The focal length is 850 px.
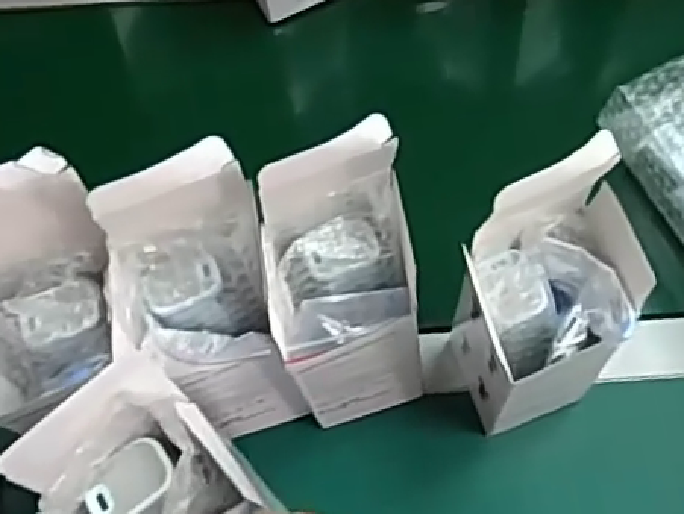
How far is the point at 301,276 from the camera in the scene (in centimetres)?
45.1

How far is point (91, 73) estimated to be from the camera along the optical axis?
3.149ft

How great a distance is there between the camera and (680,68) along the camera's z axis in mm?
604

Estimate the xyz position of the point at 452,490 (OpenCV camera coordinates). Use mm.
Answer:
(73, 151, 566)

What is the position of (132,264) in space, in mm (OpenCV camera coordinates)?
(-103, 3, 432)

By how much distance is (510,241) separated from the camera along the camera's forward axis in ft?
1.382

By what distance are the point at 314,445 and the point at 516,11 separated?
1.441ft

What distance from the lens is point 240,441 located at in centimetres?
54.6

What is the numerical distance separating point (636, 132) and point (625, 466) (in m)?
0.237

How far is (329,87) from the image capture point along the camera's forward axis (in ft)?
2.871

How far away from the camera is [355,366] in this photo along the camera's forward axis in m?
0.477

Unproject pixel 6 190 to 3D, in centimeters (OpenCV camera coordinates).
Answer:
(-15.1, -3.1, 39.6)

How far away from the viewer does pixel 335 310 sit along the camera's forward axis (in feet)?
1.520

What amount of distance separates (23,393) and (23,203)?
0.107m

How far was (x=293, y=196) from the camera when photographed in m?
0.418

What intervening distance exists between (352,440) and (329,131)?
427 millimetres
